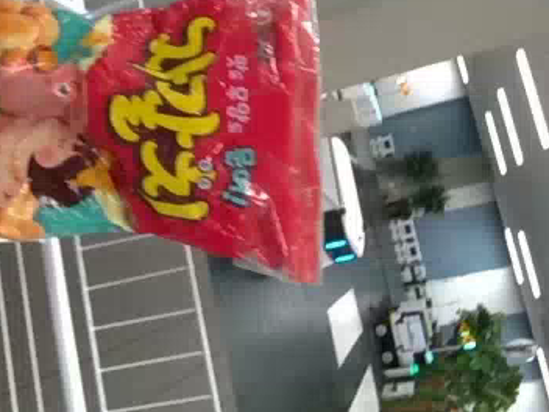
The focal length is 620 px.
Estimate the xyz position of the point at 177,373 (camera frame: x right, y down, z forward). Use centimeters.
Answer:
(-15.1, 25.6, 95.9)

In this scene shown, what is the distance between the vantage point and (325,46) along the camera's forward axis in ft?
5.307

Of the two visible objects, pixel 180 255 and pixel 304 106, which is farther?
pixel 180 255

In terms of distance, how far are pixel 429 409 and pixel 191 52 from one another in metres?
7.845

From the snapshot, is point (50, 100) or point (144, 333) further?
point (144, 333)

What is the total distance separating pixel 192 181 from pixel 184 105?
38mm

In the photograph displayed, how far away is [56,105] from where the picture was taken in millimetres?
305

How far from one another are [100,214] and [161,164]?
0.192ft

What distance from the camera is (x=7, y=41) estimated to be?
0.317 m

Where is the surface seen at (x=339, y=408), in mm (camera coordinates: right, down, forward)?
(546, 1725, 5480)

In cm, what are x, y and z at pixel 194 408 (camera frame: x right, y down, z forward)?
(-12.8, 31.8, 99.2)

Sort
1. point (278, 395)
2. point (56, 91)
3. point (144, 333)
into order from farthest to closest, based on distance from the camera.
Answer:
point (278, 395), point (144, 333), point (56, 91)

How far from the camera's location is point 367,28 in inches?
61.11

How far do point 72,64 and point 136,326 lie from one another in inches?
24.82

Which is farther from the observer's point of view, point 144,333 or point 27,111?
point 144,333

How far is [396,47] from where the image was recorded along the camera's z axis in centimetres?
177.5

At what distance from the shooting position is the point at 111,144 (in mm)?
305

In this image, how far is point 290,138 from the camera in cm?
31.8

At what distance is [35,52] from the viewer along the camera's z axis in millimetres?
322

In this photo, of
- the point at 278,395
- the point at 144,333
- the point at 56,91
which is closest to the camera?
the point at 56,91

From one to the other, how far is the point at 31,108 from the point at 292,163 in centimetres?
13.8

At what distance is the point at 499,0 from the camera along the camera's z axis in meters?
1.566
